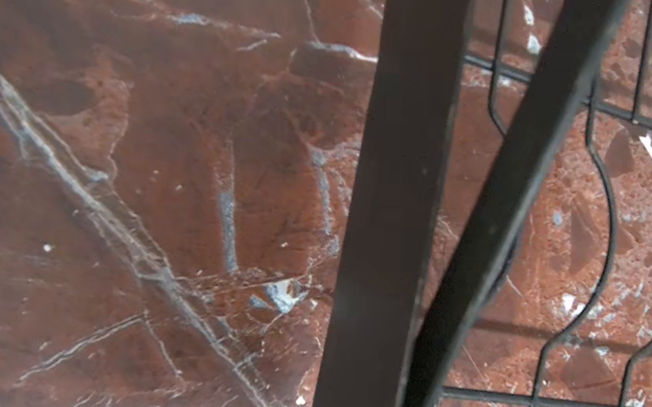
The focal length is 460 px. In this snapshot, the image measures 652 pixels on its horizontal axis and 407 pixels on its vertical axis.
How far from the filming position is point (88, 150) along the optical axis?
134 mm

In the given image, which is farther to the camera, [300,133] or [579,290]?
[579,290]

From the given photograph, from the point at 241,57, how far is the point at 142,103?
0.101ft

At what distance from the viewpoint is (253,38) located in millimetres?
147

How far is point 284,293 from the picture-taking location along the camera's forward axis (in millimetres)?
144

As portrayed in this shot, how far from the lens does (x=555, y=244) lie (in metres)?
0.169

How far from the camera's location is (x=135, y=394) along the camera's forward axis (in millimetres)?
132

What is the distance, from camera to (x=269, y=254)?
144 millimetres

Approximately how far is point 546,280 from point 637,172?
0.188 ft

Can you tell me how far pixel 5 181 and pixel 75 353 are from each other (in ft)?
0.153

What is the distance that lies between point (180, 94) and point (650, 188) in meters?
0.177

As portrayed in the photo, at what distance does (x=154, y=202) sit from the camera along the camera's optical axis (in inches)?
5.40

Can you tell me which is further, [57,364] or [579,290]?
[579,290]

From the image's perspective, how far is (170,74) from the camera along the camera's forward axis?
0.461 feet

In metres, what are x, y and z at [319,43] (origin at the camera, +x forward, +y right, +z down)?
(0.151, -0.002, -0.045)

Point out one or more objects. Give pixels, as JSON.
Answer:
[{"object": "flat black side bar", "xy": [396, 174]}]

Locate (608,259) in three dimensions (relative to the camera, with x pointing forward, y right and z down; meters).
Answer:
(0.174, 0.111, 0.021)
